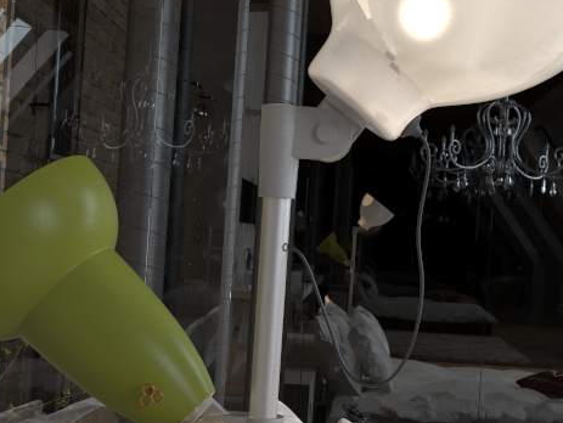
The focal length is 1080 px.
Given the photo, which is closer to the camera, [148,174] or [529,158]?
[148,174]

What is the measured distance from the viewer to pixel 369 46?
2.75 feet

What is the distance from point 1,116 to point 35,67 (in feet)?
0.45

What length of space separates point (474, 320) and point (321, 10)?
143 centimetres

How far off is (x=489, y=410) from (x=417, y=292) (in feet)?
1.90

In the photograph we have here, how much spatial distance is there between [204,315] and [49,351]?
2164 millimetres

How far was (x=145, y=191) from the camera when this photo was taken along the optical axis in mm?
2134

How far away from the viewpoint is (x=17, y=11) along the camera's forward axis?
1.34 m

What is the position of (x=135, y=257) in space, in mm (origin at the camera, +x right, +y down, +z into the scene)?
(-272, 87, 2081)

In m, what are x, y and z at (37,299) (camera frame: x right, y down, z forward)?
(-0.19, 0.07, 0.87)

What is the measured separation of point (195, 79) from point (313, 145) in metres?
1.79

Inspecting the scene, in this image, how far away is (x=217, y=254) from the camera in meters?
3.21

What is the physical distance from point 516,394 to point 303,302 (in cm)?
97

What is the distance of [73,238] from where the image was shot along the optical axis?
87cm

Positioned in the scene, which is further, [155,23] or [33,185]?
[155,23]

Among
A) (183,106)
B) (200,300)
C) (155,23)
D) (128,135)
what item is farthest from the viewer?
(200,300)

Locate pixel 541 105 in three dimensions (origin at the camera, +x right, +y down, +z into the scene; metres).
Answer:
(1.08, -0.44, 4.41)

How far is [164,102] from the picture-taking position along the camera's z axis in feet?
7.47

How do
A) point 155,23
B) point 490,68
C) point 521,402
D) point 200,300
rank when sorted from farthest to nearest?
point 521,402 → point 200,300 → point 155,23 → point 490,68

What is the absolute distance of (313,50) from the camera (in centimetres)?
449

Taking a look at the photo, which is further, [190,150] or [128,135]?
[190,150]

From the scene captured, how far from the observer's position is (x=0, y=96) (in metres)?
1.30

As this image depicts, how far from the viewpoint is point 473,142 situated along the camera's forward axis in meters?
4.43
